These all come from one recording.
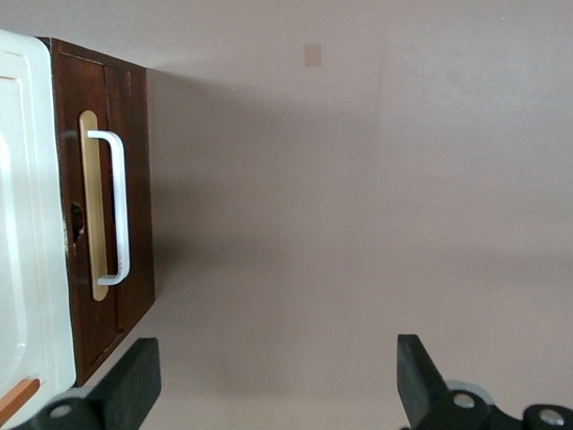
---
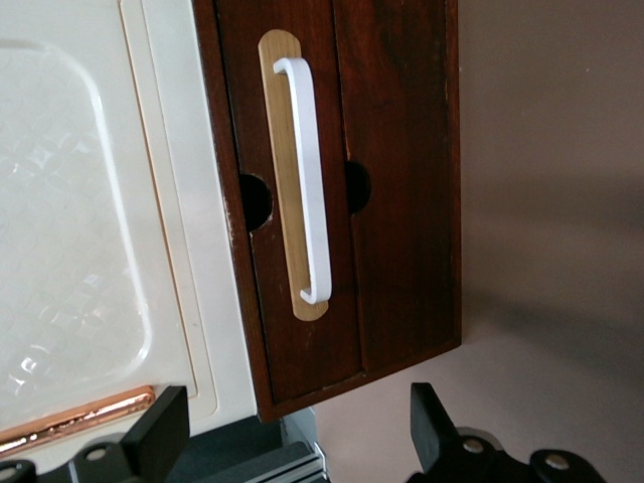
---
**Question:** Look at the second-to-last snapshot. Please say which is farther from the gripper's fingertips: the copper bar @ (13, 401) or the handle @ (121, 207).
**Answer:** handle

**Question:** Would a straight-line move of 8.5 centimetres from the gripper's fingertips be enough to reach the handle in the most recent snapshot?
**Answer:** No

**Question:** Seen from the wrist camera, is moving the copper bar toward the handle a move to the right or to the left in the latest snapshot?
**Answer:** right

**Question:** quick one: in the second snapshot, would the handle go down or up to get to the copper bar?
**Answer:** down

